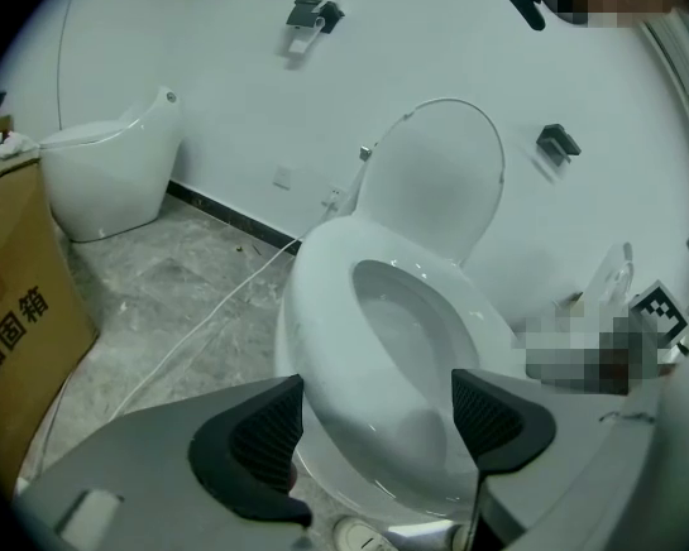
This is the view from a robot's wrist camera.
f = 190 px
the lid located at column 436, row 180 depth from viewpoint: 39.2 cm
deeper object, the spot at pixel column 262, row 209 vs the spot at pixel column 355, row 152: The spot at pixel column 262, row 209
the spot at pixel column 355, row 152 distance from the lid located at column 436, row 180: 41.3 cm
the spot at pixel column 195, row 244 range from camera: 73.8 cm
camera proximity the spot at pixel column 422, row 244 vs the spot at pixel column 508, row 286: The spot at pixel column 422, row 244
real distance the spot at pixel column 508, row 286 to the spot at pixel column 216, row 343: 125.6 cm
